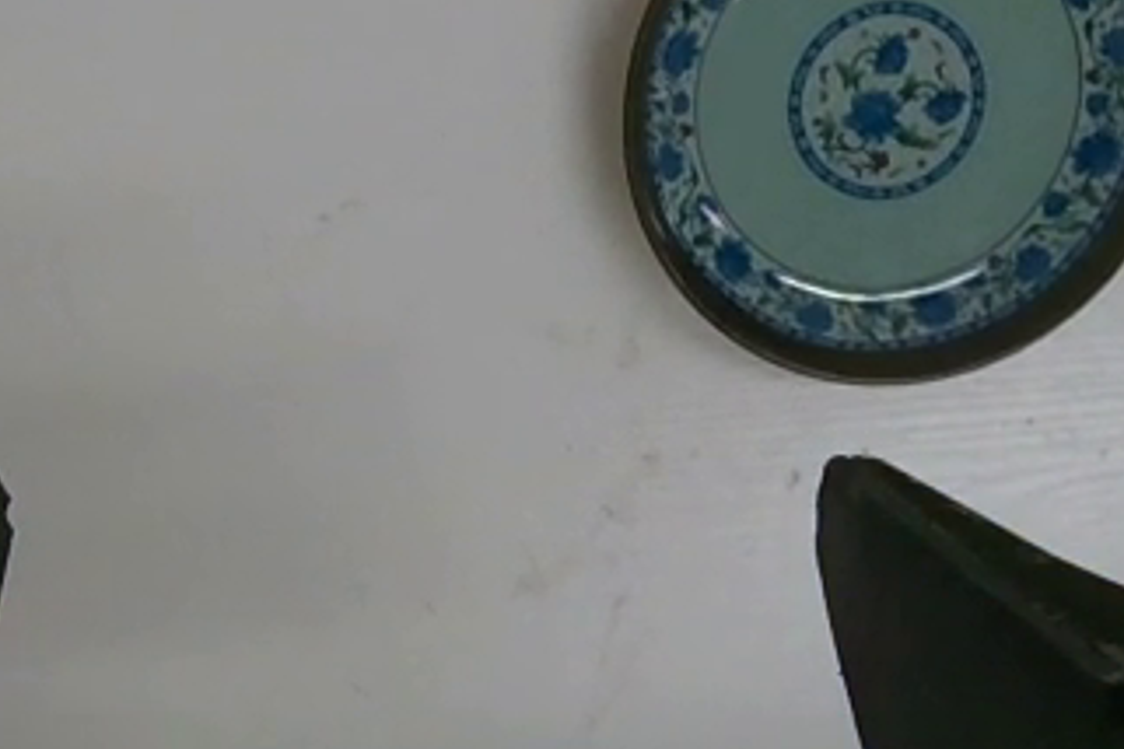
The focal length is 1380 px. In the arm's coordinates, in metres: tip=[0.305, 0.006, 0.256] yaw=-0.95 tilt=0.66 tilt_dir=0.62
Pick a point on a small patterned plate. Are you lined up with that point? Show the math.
Small patterned plate: pixel (908, 106)
Spot straight below the gripper: (435, 196)
Offset right in the image ~ 0.130 m
Offset up in the image ~ 0.025 m
Image right, in the arm's axes = (cos(yaw), sin(yaw)) = (cos(-0.95), sin(-0.95)) = (0.582, -0.813)
Image up, in the arm's axes = (-sin(yaw), cos(yaw)) = (0.813, 0.582)
Move = offset right * image right + offset up * image up = 0.130 * (0.582, -0.813) + 0.025 * (0.813, 0.582) = (0.096, -0.091) m
Target = tip + move = (0.305, 0.006) + (0.096, -0.091) = (0.401, -0.085) m
Distance to move = sqrt(0.096**2 + (-0.091)**2) = 0.132 m
Lined up (within 0.02 m)? 0.132 >= 0.02, so no
